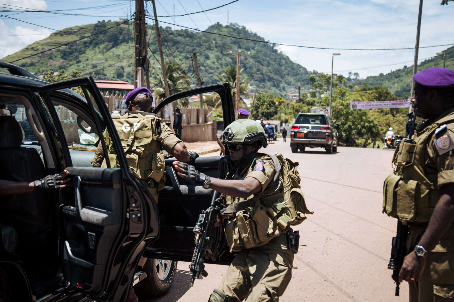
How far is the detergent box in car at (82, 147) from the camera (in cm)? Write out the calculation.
Edges: (72, 146), (96, 148)
Real size: about 29.5 cm
Apparent size = sqrt((96 - 72)^2 + (148 - 146)^2) = 24 px
Focal length: about 370 px
Distance from the camera = focal length * real size / apparent size = 370 * 29.5 / 24 = 454.8 cm
